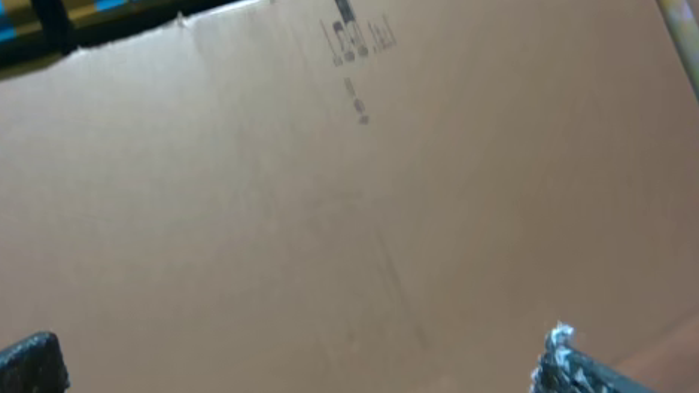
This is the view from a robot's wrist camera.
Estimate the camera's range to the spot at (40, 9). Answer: Approximately 2109 mm.
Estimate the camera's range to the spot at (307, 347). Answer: Approximately 683 mm.
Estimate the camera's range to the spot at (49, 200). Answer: Approximately 607 mm.
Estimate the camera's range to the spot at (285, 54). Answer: Approximately 728 mm.
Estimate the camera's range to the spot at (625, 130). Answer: Approximately 895 mm.
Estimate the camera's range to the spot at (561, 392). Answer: Approximately 90 mm.
